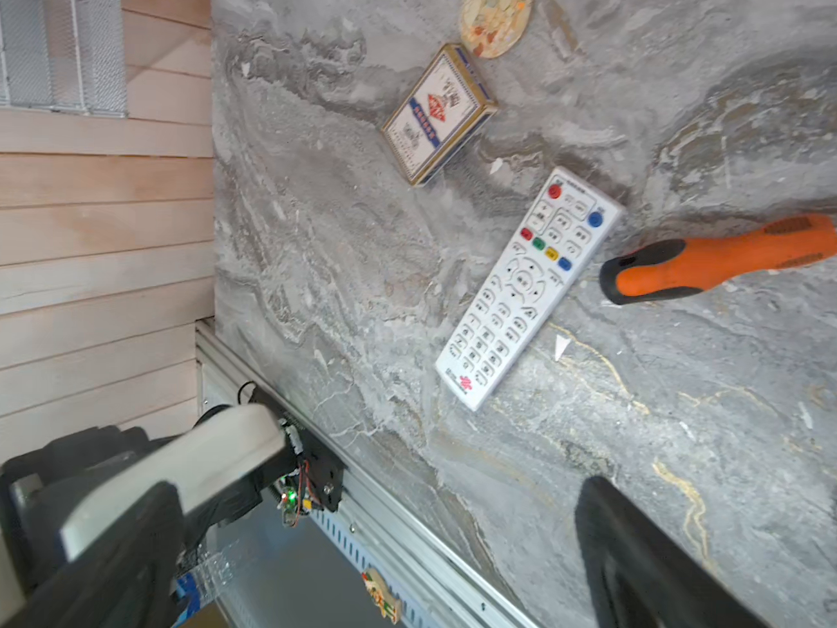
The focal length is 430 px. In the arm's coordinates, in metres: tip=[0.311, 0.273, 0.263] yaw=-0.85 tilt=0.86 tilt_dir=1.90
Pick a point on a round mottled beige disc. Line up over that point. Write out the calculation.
Round mottled beige disc: pixel (495, 8)
Where the gripper would land: (656, 304)
Gap right in the picture: about -0.117 m
Gap up in the picture: about 0.177 m
Picture right, in the arm's axes = (cos(yaw), sin(yaw)) = (cos(-0.85), sin(-0.85)) = (0.660, -0.751)
Picture up, in the arm's axes = (-sin(yaw), cos(yaw)) = (0.751, 0.660)
Move = gap right * picture right + gap up * picture up = -0.117 * (0.660, -0.751) + 0.177 * (0.751, 0.660) = (0.056, 0.205) m
New position = tip + move = (0.311, 0.273) + (0.056, 0.205) = (0.367, 0.478) m
Length of the move = sqrt(0.056^2 + 0.205^2) = 0.213 m
Lined up already (within 0.02 m)? 0.213 >= 0.02, so no
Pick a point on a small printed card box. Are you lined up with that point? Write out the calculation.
Small printed card box: pixel (437, 113)
Where the gripper would land: (656, 304)
Gap right in the picture: about -0.158 m
Gap up in the picture: about 0.114 m
Picture right, in the arm's axes = (cos(yaw), sin(yaw)) = (cos(-0.85), sin(-0.85)) = (0.660, -0.751)
Picture up, in the arm's axes = (-sin(yaw), cos(yaw)) = (0.751, 0.660)
Move = gap right * picture right + gap up * picture up = -0.158 * (0.660, -0.751) + 0.114 * (0.751, 0.660) = (-0.019, 0.194) m
New position = tip + move = (0.311, 0.273) + (-0.019, 0.194) = (0.292, 0.467) m
Length of the move = sqrt((-0.019)^2 + 0.194^2) = 0.195 m
Lined up (within 0.02 m)? 0.195 >= 0.02, so no
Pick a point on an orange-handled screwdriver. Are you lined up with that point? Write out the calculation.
Orange-handled screwdriver: pixel (722, 267)
Where the gripper would land: (656, 304)
Gap right in the picture: about 0.028 m
Gap up in the picture: about 0.024 m
Picture right, in the arm's axes = (cos(yaw), sin(yaw)) = (cos(-0.85), sin(-0.85)) = (0.660, -0.751)
Picture up, in the arm's axes = (-sin(yaw), cos(yaw)) = (0.751, 0.660)
Move = gap right * picture right + gap up * picture up = 0.028 * (0.660, -0.751) + 0.024 * (0.751, 0.660) = (0.037, -0.005) m
New position = tip + move = (0.311, 0.273) + (0.037, -0.005) = (0.348, 0.268) m
Length of the move = sqrt(0.037^2 + (-0.005)^2) = 0.037 m
Lined up (within 0.02 m)? 0.037 >= 0.02, so no
